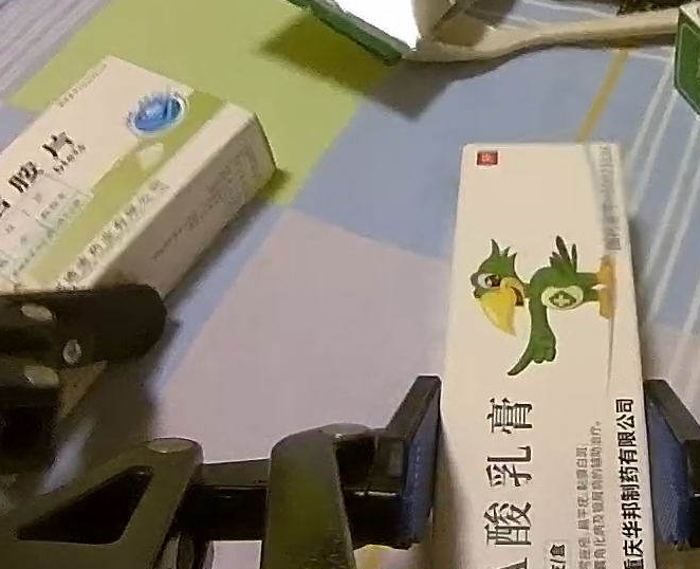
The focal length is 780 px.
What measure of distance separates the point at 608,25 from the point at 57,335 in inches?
7.48

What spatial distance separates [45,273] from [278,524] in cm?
13.7

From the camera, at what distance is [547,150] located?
0.162 metres

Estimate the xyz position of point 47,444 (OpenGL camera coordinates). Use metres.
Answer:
(-0.057, -0.030, -0.137)

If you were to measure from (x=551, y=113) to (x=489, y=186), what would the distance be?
0.081m

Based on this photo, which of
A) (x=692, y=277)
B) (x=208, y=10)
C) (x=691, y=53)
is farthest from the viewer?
(x=208, y=10)

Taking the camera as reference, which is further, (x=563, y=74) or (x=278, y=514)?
(x=563, y=74)

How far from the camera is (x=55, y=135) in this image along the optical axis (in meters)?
0.225

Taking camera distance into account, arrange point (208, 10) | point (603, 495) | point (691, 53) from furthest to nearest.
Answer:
point (208, 10), point (691, 53), point (603, 495)

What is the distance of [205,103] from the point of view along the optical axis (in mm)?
220

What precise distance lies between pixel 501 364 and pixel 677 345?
0.205ft

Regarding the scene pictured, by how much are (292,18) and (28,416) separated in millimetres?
195

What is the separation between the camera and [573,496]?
0.119m

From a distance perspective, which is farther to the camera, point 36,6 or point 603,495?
point 36,6

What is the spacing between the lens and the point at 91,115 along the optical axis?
8.95 inches

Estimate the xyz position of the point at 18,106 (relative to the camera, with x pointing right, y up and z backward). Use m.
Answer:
(-0.134, 0.065, -0.289)

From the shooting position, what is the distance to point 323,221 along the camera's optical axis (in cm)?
22.0

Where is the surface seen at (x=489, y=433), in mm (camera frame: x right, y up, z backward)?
(22, -25, -129)

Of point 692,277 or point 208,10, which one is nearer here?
point 692,277

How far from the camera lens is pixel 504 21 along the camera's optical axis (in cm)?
25.7

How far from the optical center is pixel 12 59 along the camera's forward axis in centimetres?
31.2

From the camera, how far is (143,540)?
0.247 feet

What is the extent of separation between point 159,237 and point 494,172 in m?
0.092
